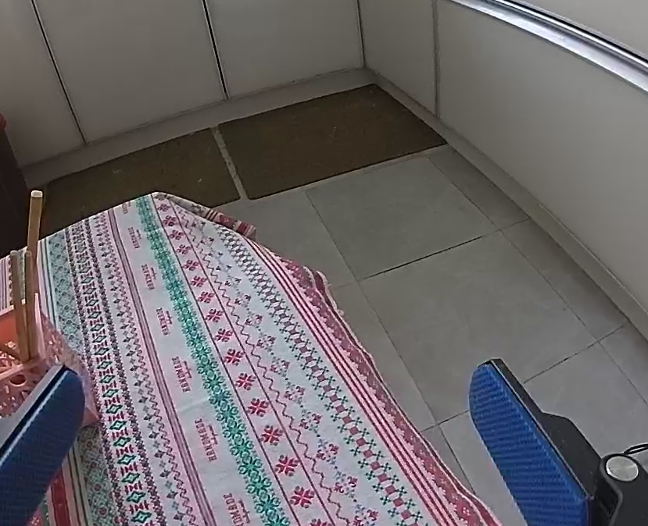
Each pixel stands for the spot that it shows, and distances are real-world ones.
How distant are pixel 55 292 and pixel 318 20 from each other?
1.009 metres

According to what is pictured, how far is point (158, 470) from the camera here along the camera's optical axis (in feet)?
1.114

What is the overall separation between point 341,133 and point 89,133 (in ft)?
2.204

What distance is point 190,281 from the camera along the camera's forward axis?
19.60 inches

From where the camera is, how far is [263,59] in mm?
1195

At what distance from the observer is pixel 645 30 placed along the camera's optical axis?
17.01 inches

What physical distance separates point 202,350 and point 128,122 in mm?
962

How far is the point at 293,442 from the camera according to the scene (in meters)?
0.352

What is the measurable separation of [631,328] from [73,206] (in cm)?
124.3

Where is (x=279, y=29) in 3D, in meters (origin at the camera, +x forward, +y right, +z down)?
(1.149, -0.107, -0.610)

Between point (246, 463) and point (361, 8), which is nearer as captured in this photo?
point (246, 463)

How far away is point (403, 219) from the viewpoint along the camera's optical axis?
0.935m

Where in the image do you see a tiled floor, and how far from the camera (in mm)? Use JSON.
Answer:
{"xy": [482, 268], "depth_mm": 820}

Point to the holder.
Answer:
(29, 377)

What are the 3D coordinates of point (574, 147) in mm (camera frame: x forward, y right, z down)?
(653, 387, -169)

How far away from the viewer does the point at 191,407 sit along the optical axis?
0.381 metres

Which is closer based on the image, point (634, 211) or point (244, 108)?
point (634, 211)

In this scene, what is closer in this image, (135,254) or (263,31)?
(135,254)

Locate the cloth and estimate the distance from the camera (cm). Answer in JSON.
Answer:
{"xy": [248, 424], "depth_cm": 36.7}

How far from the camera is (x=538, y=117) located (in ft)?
2.323
